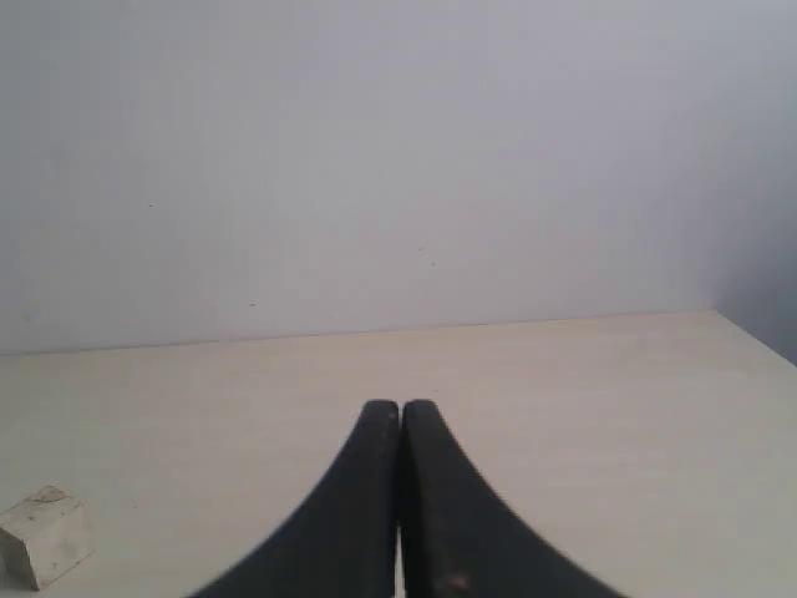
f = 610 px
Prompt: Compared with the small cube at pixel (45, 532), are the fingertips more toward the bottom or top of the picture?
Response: Top.

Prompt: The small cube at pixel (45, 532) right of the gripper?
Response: No.

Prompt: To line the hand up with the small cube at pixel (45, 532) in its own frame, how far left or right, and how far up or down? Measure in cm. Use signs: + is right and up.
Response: -21.0, -20.5

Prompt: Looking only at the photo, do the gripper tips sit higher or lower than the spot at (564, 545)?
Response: Higher.

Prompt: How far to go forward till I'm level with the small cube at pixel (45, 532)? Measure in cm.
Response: 19.8

